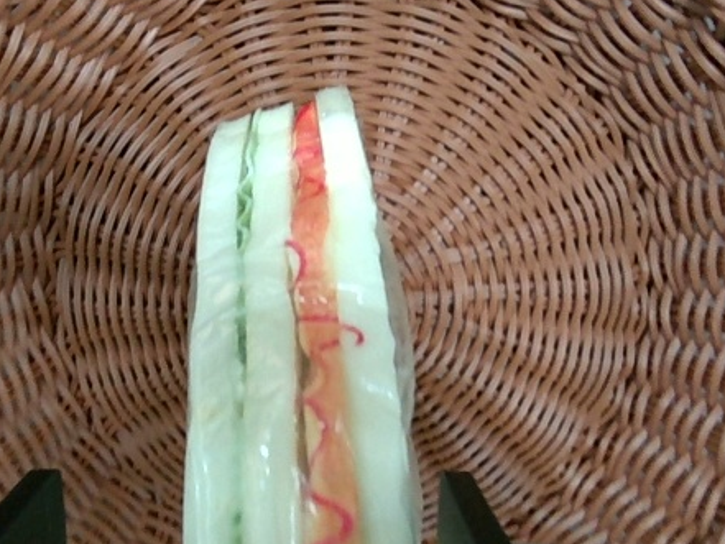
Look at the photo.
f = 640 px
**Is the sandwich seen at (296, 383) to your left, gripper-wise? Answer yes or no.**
No

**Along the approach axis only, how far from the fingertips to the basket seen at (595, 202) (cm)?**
7.3

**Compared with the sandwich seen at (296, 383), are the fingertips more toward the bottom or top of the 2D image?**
Bottom

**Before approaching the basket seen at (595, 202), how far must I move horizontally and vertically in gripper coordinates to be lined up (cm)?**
right by 11.6, up by 6.7

